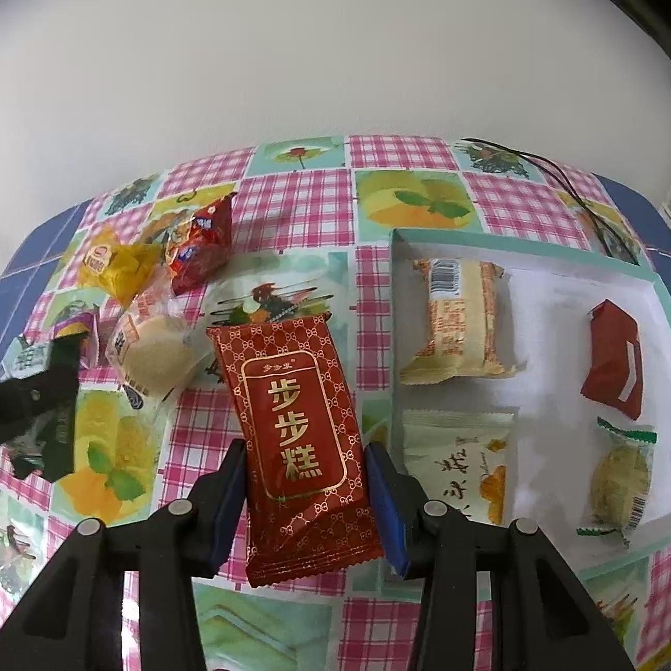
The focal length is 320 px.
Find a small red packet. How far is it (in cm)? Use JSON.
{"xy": [310, 515], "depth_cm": 10.3}
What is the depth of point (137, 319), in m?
0.19
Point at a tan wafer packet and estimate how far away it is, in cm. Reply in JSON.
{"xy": [459, 348], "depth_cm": 15.4}
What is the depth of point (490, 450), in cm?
14.5
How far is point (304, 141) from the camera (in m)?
0.34
